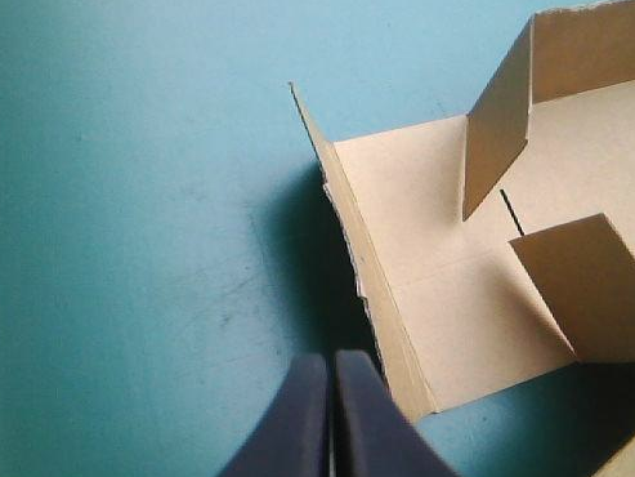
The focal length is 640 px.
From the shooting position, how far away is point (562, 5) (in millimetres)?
520

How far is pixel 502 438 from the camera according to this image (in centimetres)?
37.4

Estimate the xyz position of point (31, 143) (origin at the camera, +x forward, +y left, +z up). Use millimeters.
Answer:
(389, 173, 57)

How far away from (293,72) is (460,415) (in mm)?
252

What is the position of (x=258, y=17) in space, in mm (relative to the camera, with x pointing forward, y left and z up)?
(457, 42, 159)

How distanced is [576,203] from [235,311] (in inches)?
9.31

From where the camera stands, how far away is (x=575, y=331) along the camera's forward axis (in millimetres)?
379

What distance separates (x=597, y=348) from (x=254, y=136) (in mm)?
247

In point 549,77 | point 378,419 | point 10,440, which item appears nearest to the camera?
point 378,419

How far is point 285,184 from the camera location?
0.41 m

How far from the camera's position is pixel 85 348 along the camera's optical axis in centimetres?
35.1

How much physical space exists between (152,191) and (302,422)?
32.2 centimetres

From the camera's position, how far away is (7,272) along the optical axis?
0.36 m

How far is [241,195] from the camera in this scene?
0.40 meters

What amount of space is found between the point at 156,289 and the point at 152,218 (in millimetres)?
45

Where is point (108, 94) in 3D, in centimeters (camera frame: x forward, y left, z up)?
(41.2, 13.4, 9.2)

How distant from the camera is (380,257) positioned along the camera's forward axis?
15.53 inches

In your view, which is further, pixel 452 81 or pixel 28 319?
pixel 452 81

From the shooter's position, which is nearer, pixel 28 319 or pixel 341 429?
pixel 341 429

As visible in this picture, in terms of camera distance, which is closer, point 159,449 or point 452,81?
point 159,449

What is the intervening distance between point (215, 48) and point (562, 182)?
0.832 ft

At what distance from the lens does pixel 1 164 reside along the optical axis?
14.99 inches

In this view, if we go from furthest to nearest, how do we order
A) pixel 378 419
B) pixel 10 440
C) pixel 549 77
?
1. pixel 549 77
2. pixel 10 440
3. pixel 378 419
